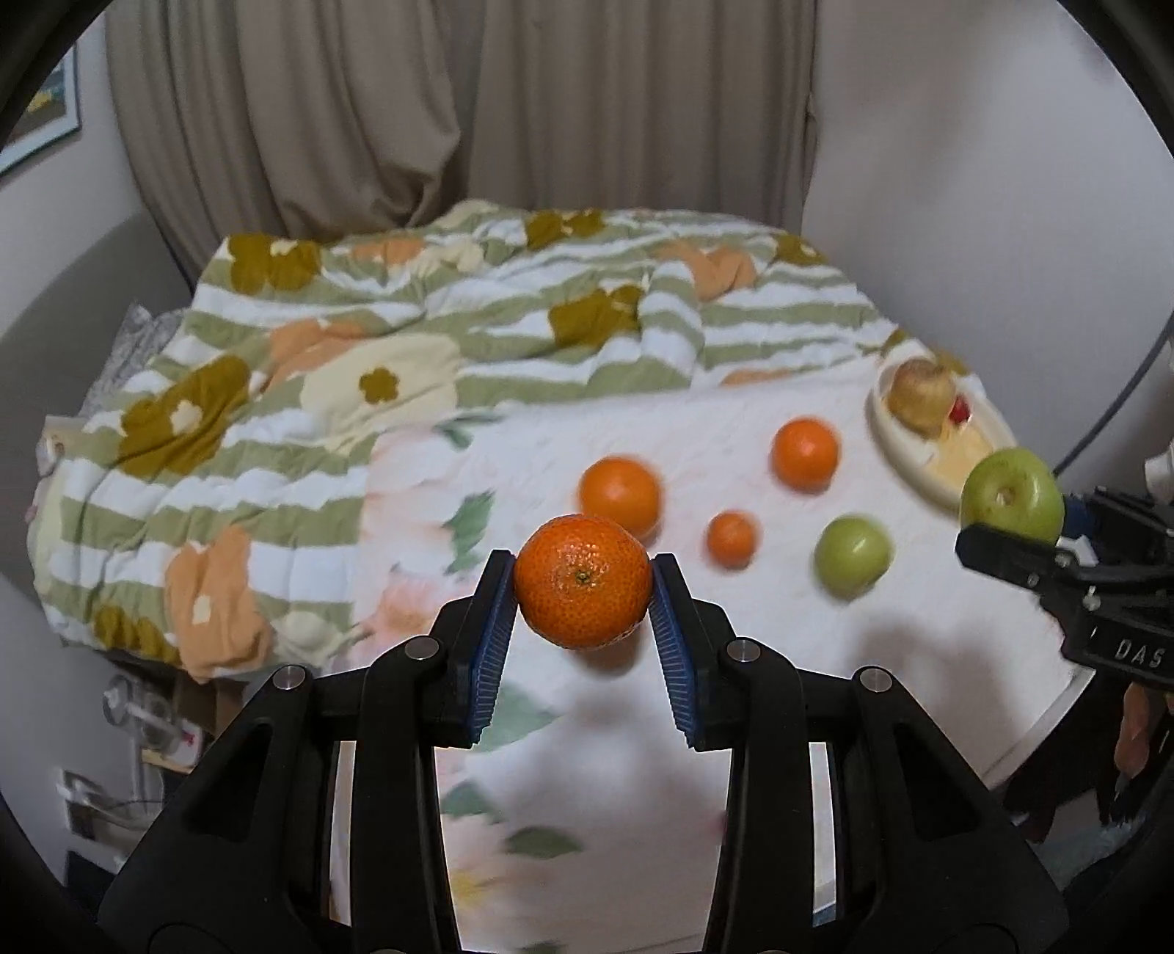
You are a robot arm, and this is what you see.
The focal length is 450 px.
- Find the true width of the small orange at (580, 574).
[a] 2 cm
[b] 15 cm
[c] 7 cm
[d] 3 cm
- [d] 3 cm
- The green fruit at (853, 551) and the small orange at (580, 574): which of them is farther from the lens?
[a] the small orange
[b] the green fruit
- [b] the green fruit
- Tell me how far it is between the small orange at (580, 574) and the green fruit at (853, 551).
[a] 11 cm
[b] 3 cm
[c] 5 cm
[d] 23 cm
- [d] 23 cm
